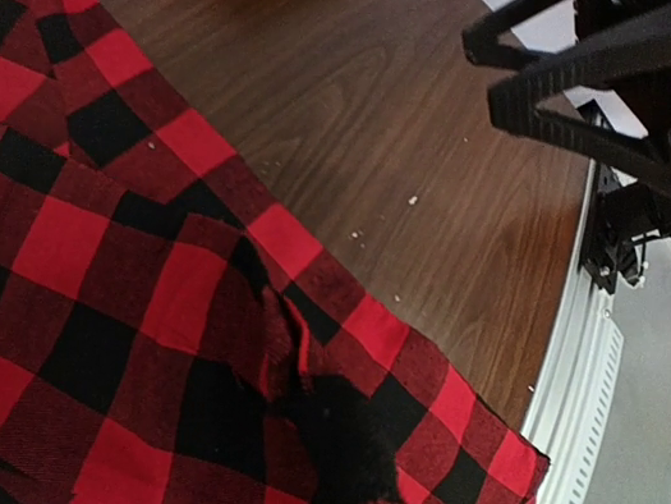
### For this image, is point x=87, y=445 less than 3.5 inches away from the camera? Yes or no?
No.

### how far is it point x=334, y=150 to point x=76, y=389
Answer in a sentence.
I get 8.5 inches.

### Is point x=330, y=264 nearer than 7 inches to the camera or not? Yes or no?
No.

